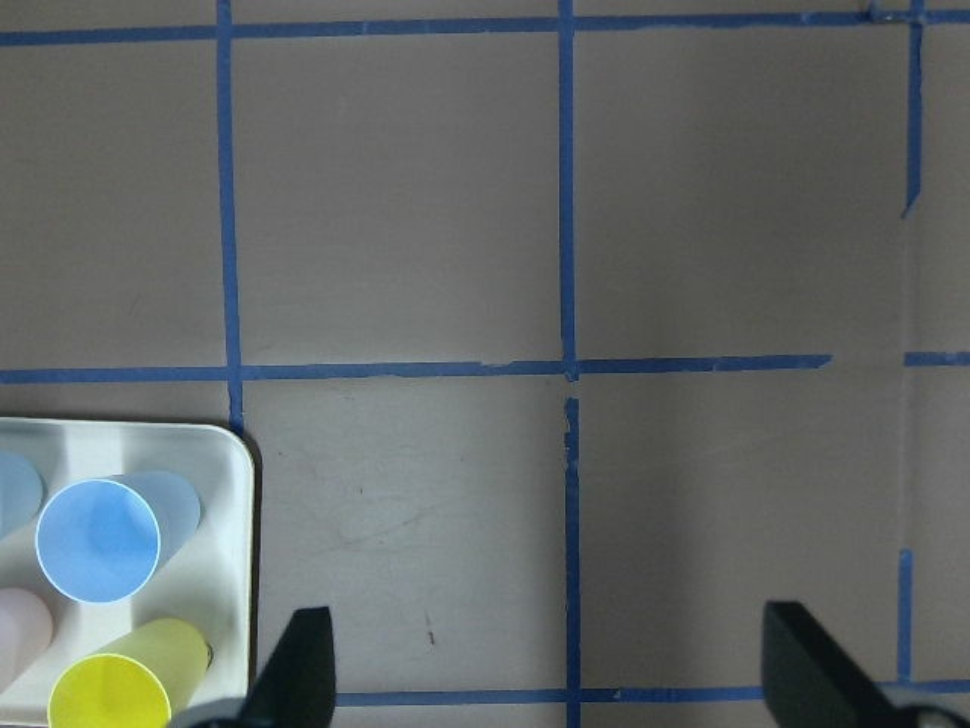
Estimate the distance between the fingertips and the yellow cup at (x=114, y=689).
43.1 cm
